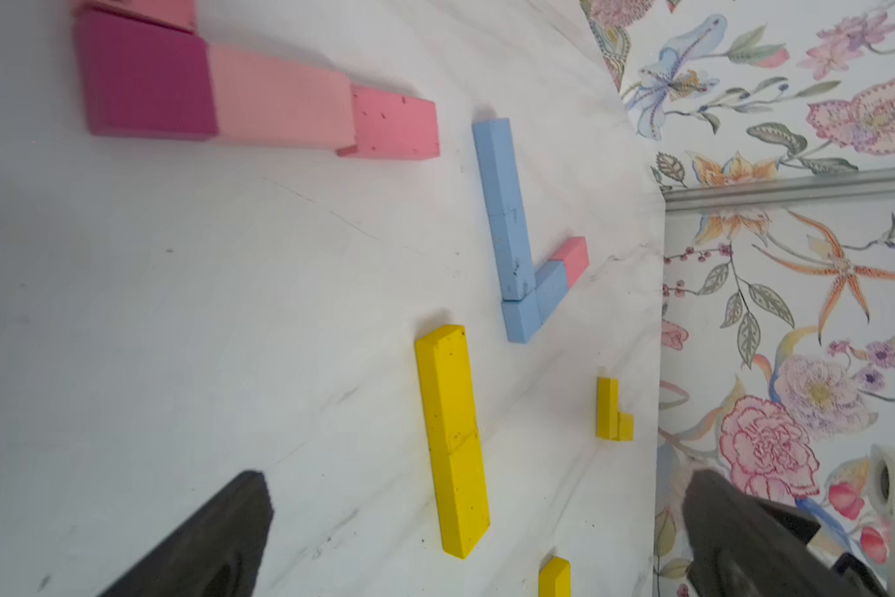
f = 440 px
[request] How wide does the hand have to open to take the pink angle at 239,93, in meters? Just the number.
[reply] 0.031
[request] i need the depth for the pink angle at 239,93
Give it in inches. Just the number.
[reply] 6.0
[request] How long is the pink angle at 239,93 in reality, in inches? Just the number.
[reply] 2.2
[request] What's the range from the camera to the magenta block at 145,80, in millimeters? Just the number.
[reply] 128
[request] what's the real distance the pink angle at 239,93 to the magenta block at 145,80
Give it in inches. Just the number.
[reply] 1.1
